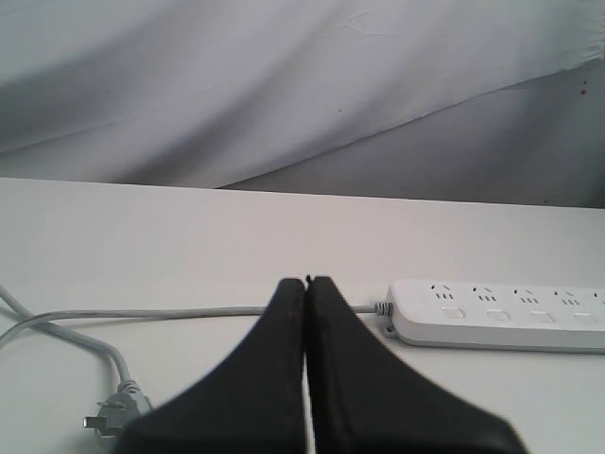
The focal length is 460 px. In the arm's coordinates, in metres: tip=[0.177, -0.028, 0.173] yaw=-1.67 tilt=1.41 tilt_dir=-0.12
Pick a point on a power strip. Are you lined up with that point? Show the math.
Power strip: pixel (440, 314)
Where the gripper would land if lowered vertically: below the image
Error right in the image: about 0.144 m
Error up in the image: about 0.225 m
Image right, in the arm's axes = (cos(yaw), sin(yaw)) = (cos(-1.67), sin(-1.67)) = (-0.099, -0.995)
Image up, in the arm's axes = (-sin(yaw), cos(yaw)) = (0.995, -0.099)
Move = error right * image right + error up * image up = 0.144 * (-0.099, -0.995) + 0.225 * (0.995, -0.099) = (0.210, -0.166) m
Goal = tip + move = (0.177, -0.028) + (0.210, -0.166) = (0.387, -0.194) m
Length of the move = sqrt(0.210^2 + (-0.166)^2) = 0.268 m
Lined up (within 0.02 m)? 0.268 >= 0.02, so no
